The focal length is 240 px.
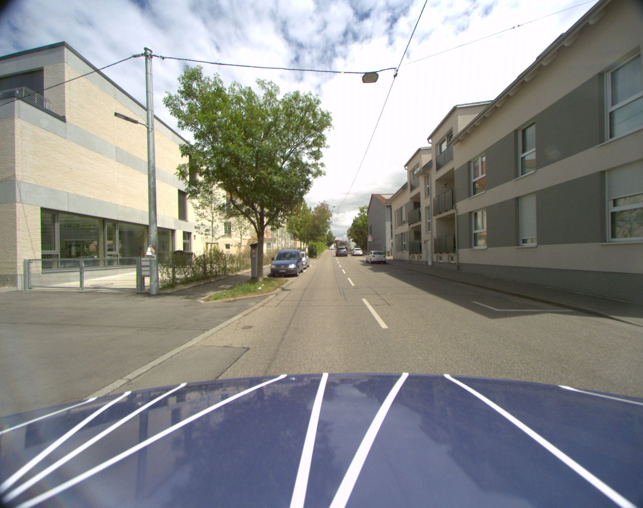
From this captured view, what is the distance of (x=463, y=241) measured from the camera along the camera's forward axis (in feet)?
46.0

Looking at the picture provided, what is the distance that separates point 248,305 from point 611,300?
34.9ft

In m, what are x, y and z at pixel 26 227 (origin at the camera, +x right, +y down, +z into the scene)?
(-12.47, -1.12, 10.28)

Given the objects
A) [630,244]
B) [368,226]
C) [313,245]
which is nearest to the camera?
[630,244]

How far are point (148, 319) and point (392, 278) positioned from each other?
38.1 feet

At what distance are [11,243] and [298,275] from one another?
12.5 metres

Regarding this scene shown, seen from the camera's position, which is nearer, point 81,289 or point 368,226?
point 81,289

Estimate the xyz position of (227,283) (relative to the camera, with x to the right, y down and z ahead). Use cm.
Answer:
(-477, 151, 1210)

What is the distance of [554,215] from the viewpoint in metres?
8.26

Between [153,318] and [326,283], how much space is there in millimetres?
7605

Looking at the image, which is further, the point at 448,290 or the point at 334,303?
the point at 448,290

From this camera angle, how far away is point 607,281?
21.9 ft

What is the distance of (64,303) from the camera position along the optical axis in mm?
8092

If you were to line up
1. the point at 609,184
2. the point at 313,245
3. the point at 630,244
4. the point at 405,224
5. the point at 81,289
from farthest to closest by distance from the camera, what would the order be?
1. the point at 313,245
2. the point at 405,224
3. the point at 81,289
4. the point at 609,184
5. the point at 630,244

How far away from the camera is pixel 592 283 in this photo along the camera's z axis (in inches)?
279

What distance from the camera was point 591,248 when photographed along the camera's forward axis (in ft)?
23.2

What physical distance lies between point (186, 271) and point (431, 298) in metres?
10.0

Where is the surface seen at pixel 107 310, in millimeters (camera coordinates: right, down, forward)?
(-6285, 1661, 7062)

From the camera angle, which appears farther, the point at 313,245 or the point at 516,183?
the point at 313,245

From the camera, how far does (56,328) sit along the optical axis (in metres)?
5.51

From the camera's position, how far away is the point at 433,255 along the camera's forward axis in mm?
18241

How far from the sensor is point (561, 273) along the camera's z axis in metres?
8.05

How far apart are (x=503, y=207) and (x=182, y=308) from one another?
13.6 metres
